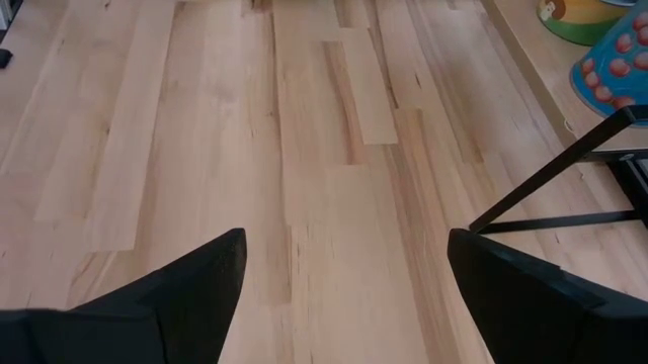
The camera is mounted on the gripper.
Q1. In tool terms, how much left/right and up/down until the tool tip points at the black frame rail? (in centimetres) Roughly is fine. Tell me briefly.
A1. 16 cm right and 3 cm up, then it's aligned.

Q2. In gripper-forward terms, how far away is the black frame rail from the tips? (in centimetres) Roughly is fine. Tell me briefly.
A2. Around 8 cm forward.

